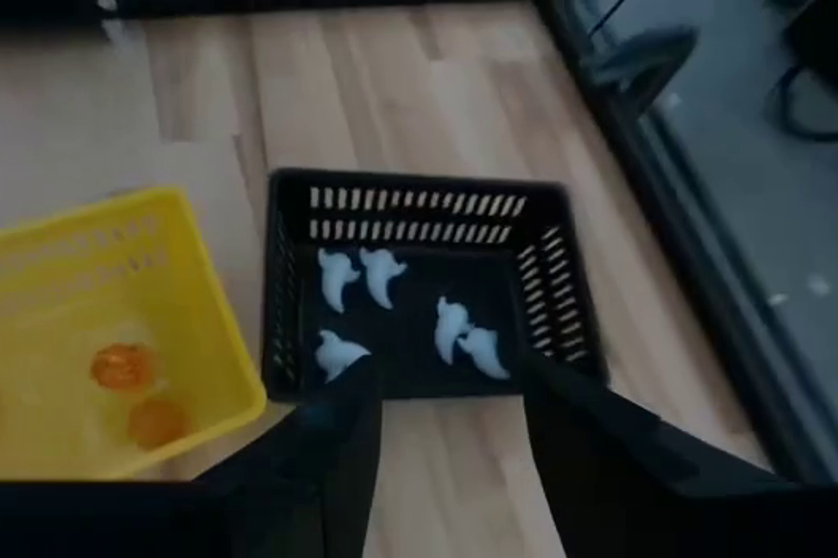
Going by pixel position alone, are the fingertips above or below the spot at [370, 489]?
Above
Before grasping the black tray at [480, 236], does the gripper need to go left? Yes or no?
No
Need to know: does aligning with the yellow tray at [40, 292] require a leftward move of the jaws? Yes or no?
Yes
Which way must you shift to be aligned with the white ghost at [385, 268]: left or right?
Left
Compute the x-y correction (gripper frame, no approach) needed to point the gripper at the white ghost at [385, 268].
Left by 0.8 inches; down by 1.3 inches
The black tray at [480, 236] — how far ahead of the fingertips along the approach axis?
7.5 inches
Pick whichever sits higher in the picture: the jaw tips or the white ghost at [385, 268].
The white ghost at [385, 268]
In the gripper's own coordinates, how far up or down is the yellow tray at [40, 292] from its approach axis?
Down by 1.2 inches
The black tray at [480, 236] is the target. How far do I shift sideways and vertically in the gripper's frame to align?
Right by 1.4 inches; down by 0.8 inches
